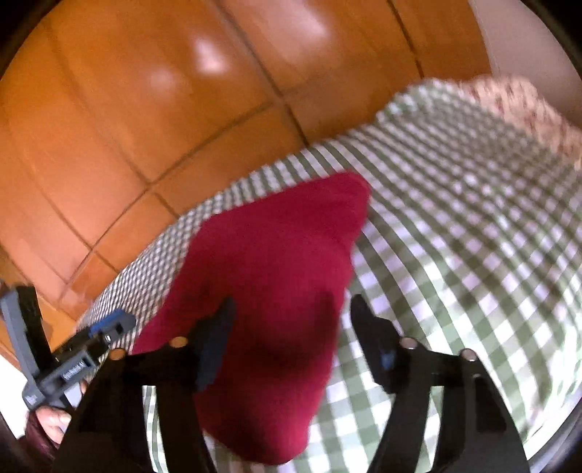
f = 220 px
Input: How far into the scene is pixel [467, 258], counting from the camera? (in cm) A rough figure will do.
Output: 17 cm
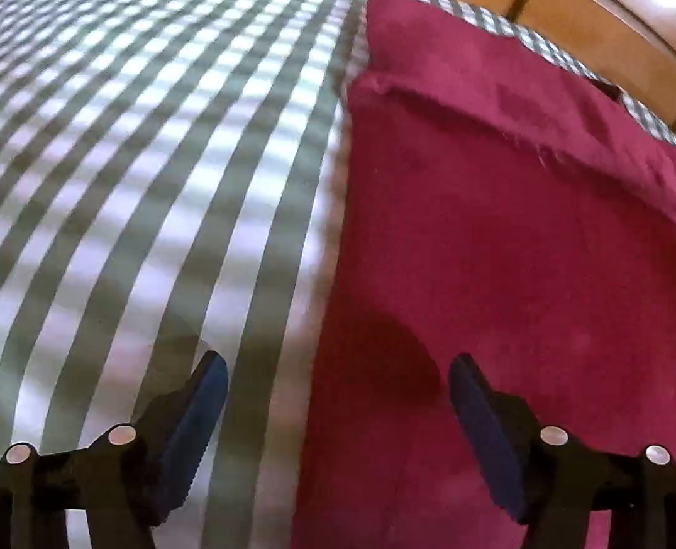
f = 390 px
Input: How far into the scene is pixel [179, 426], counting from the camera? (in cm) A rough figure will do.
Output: 8 cm
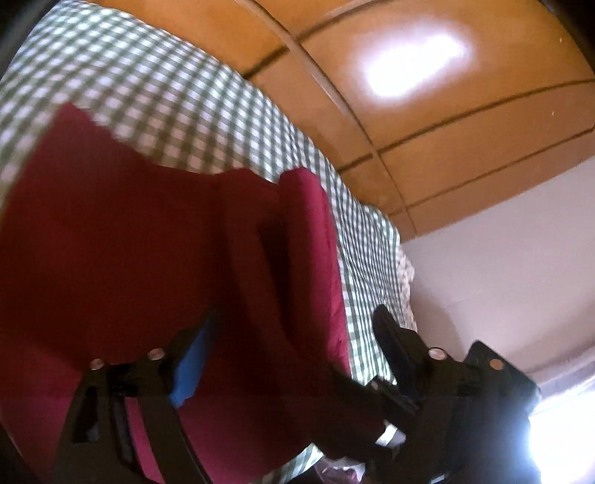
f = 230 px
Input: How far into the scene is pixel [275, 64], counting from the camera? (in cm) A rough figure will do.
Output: 34 cm
